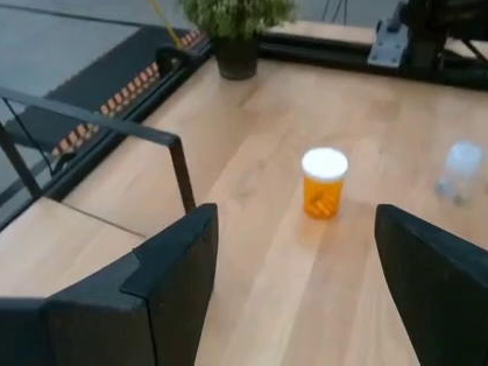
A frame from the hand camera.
Of the pale blue bottle at column 461, row 171 and the orange bottle at column 324, row 183, how many sit further right in the photo than the orange bottle at column 324, row 183: one or none? -> One.
Suppose a hand presses on the camera-view right side of the pale blue bottle at column 461, row 171 and shoves it sideways; will the pale blue bottle at column 461, row 171 go away from the gripper or toward the gripper? -> Toward the gripper.
